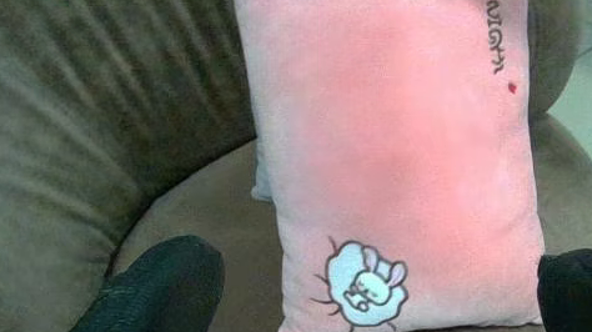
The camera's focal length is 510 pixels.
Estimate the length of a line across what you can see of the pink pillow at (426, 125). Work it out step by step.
Actual span ≈ 24.3 cm
Edge pixels: (260, 140), (526, 117)
Span in pixels = sqrt((526 - 260)^2 + (140 - 117)^2) = 267 px
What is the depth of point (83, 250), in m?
0.587
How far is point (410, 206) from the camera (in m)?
0.447
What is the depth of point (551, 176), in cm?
64.3
